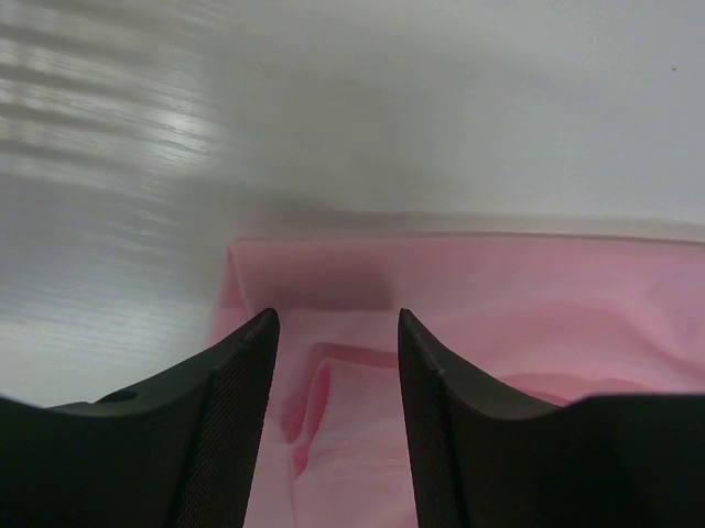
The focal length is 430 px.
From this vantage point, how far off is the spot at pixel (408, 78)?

147 mm.

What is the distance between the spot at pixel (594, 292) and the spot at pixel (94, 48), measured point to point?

210 mm.

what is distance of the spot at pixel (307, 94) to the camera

142 mm.

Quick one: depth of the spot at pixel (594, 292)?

193 mm.

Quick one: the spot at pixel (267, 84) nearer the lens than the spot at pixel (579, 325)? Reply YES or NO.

YES.

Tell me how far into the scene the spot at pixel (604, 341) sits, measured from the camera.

203 mm.

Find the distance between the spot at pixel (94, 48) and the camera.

125 mm.

